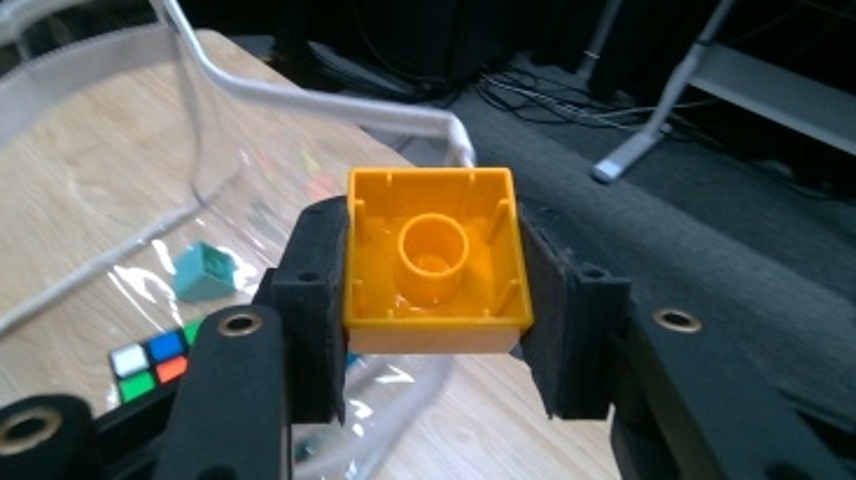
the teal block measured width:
42 millimetres
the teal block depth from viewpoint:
347 millimetres
